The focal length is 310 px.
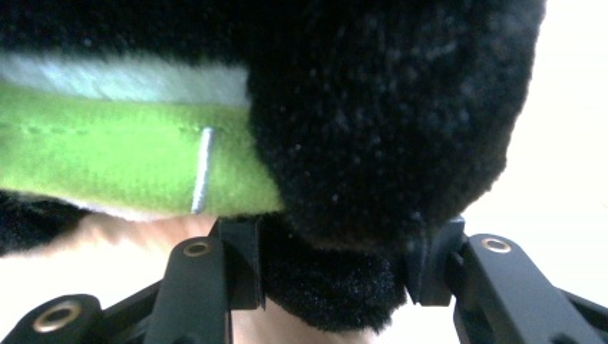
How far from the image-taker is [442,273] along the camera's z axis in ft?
0.251

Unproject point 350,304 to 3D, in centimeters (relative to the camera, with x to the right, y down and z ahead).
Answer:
(1.2, 3.4, 8.0)

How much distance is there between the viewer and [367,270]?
8.1cm

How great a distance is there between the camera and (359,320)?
0.261 feet

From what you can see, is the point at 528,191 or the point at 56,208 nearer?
the point at 56,208

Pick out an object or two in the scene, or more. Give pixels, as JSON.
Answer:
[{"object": "green fabric band", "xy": [122, 168]}]

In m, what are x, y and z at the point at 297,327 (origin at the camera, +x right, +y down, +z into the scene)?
(-0.002, 0.042, 0.084)

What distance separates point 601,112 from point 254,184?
0.629 feet

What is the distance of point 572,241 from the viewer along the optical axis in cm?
10.5

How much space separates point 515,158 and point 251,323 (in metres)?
0.134

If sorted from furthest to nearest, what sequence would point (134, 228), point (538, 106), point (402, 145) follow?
point (538, 106) > point (134, 228) > point (402, 145)

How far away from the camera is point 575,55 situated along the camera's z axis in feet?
0.585

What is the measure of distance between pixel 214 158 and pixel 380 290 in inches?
2.14

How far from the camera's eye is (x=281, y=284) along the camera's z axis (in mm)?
83

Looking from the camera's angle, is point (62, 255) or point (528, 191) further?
point (528, 191)

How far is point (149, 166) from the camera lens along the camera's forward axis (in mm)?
59

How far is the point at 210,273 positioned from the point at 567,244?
0.110m

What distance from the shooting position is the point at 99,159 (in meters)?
0.057
